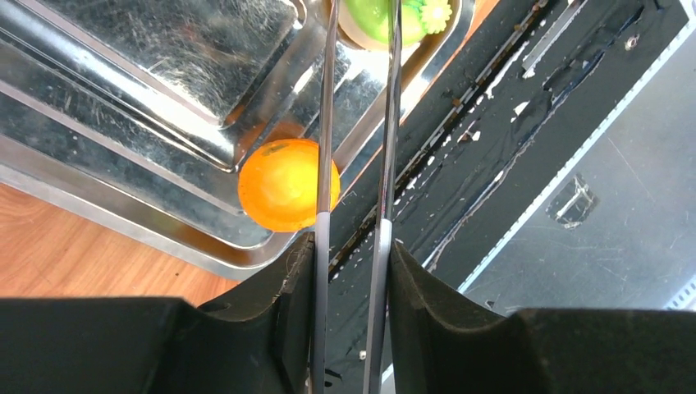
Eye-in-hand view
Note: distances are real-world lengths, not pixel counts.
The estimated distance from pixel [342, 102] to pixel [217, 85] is 3.1 in.
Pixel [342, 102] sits 9.3 in from the camera.
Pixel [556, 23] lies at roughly 10.4 in from the camera.
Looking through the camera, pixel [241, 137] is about 8.8 in away.
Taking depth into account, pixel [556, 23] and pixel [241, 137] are 9.7 in apart.
